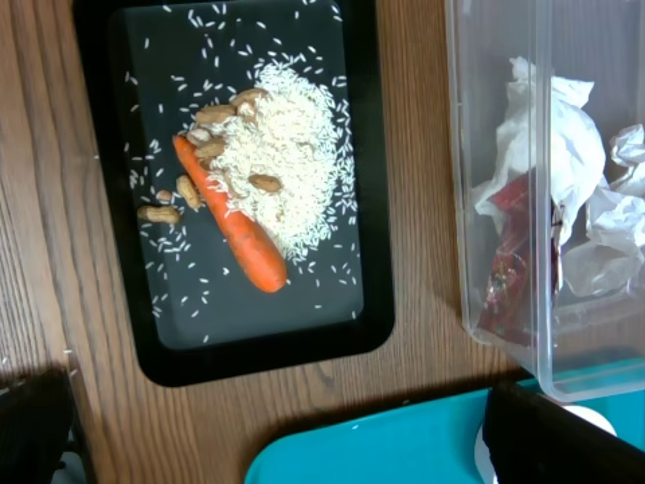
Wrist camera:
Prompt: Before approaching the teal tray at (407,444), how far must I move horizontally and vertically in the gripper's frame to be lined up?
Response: Right by 12 centimeters and down by 26 centimeters.

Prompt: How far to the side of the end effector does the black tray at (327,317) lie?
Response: Right by 4 centimeters.

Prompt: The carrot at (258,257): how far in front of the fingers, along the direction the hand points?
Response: Roughly 21 centimeters.

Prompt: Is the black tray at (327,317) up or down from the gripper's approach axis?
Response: Down.

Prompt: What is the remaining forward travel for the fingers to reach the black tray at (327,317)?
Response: Roughly 22 centimeters.

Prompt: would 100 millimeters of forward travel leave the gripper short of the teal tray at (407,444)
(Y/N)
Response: Y.

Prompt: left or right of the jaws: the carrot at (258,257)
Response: Left.

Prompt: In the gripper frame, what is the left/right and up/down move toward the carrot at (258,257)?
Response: Left by 1 centimeter and down by 7 centimeters.

